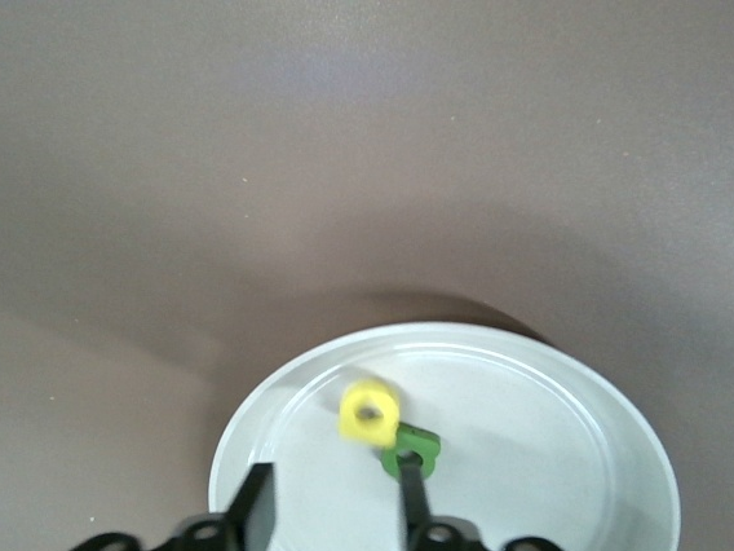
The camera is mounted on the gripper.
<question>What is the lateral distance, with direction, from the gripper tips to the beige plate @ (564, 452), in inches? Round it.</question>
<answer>4 in right</answer>
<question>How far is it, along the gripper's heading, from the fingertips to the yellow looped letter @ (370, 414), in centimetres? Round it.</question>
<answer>5 cm</answer>
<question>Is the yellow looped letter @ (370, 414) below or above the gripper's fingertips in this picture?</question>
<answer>above</answer>
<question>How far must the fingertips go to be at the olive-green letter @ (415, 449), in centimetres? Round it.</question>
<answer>6 cm</answer>
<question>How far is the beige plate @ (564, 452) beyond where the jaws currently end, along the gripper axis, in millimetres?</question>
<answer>47 mm</answer>
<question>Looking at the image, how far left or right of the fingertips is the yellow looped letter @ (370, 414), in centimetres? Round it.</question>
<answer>1 cm right</answer>
